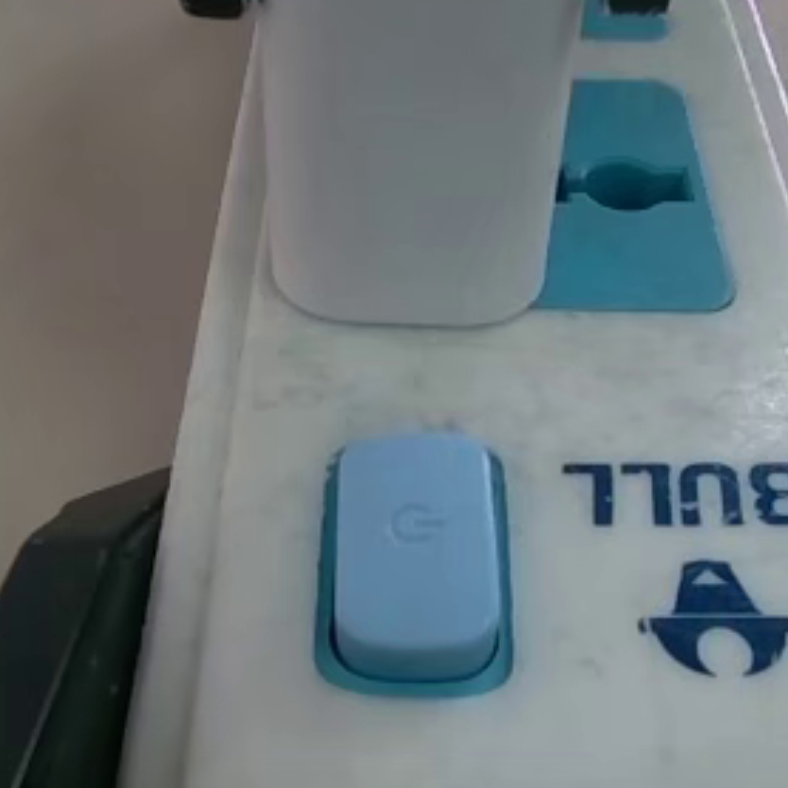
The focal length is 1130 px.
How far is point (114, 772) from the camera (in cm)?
7.1
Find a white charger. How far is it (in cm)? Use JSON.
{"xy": [415, 15], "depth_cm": 7.1}
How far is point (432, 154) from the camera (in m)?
0.078
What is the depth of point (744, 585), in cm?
7.8
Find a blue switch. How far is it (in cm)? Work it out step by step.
Pixel: (415, 559)
Endpoints: (413, 432), (413, 695)
Span in pixels = 695 - 432 = 263 px
True span ≈ 1.9 cm
Distance = focal length · true span / span in pixels = 1130 · 1.9 / 263 = 8.2 cm
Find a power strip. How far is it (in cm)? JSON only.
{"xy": [542, 585], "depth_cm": 7.8}
